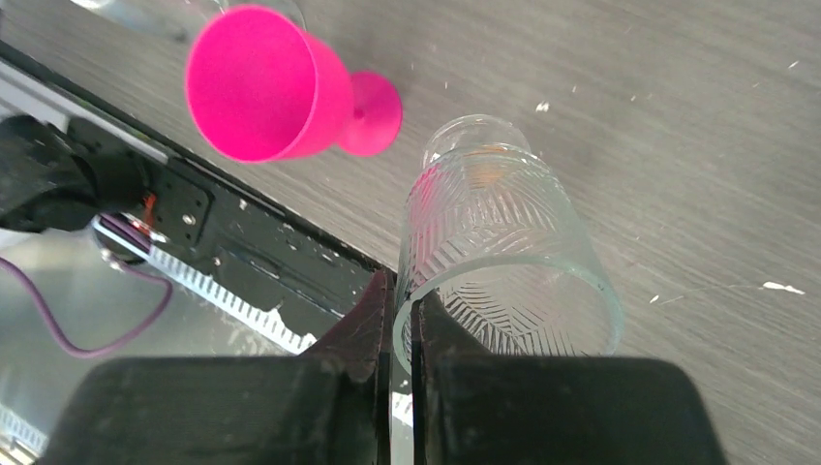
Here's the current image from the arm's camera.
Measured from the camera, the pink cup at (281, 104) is 29.1 cm away.
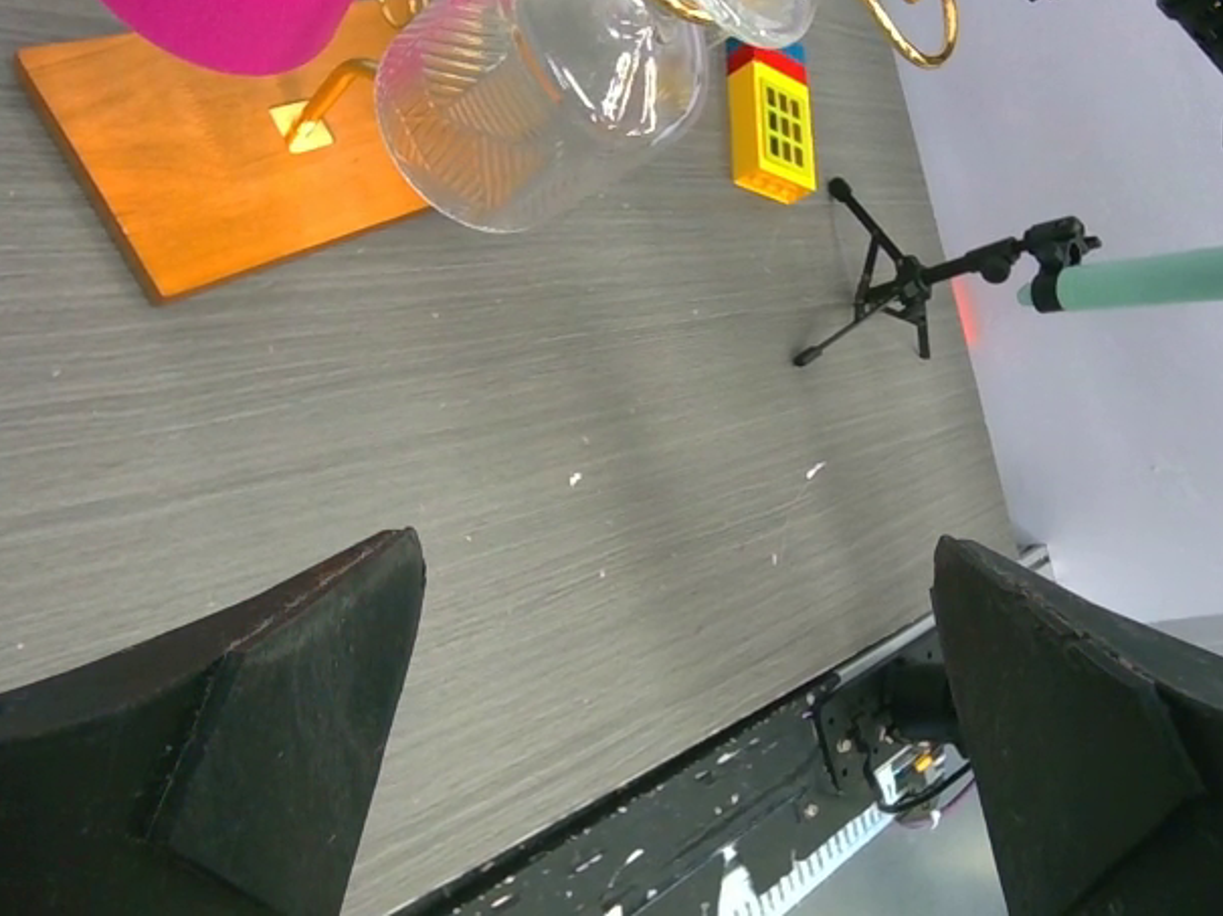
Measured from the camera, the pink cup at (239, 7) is 24.5 cm away.
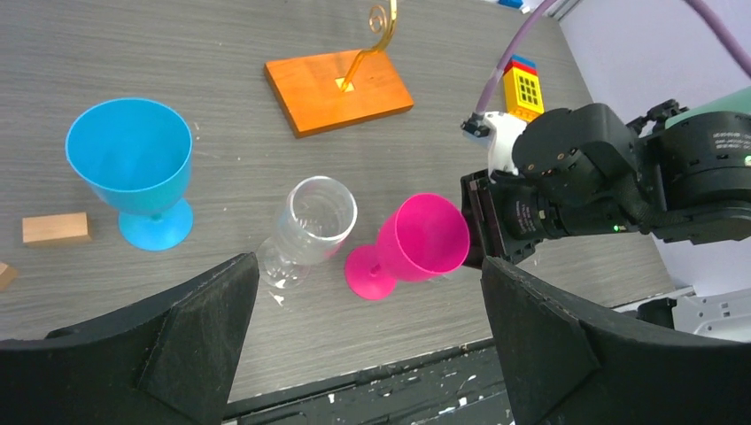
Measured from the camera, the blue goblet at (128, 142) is 33.5 cm away.
